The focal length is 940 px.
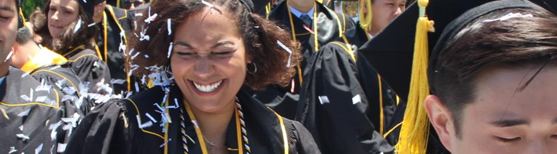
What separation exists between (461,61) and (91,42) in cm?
526

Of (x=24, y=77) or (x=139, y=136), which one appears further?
(x=24, y=77)

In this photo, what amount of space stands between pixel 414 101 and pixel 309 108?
10.6 feet

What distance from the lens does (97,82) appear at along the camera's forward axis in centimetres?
585

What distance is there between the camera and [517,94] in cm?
180

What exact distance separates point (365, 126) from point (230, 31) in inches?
88.8

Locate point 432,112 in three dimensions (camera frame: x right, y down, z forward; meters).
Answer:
(0.33, 0.08, 2.02)

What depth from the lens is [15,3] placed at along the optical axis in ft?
13.0

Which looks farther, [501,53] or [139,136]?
[139,136]

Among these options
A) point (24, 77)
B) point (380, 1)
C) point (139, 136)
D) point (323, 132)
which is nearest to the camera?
point (139, 136)

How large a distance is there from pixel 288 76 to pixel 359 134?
6.06 ft

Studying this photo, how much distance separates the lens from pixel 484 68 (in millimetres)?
1840

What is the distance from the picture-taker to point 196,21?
292cm

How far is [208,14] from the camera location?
9.60ft

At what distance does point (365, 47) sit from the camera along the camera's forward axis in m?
2.18

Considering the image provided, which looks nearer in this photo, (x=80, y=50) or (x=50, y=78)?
(x=50, y=78)

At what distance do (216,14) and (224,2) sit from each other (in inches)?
3.1

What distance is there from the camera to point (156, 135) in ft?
9.44

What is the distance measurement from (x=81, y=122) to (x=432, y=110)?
4.23 ft

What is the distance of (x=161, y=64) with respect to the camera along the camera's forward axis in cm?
304

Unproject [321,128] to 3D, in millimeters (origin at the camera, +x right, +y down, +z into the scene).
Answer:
(242, 288, 5285)

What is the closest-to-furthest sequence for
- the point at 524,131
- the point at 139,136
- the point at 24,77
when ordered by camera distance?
the point at 524,131
the point at 139,136
the point at 24,77

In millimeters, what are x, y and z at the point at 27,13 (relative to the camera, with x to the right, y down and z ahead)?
(-5408, -1373, 20644)
